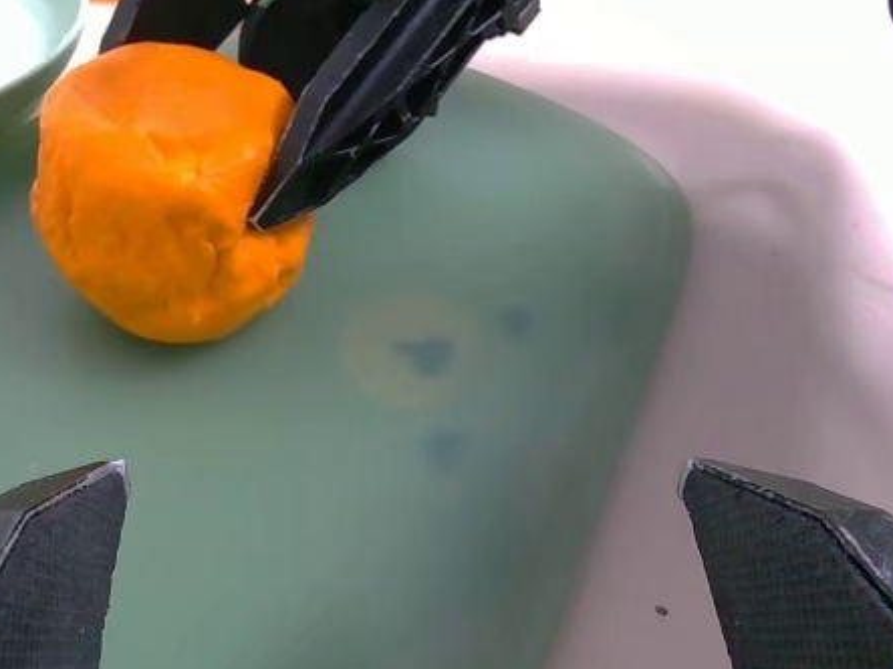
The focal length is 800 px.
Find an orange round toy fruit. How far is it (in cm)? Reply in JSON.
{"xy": [160, 134], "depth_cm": 16.5}
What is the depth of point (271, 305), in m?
0.19
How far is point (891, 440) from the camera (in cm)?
21.3
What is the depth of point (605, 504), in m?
0.19
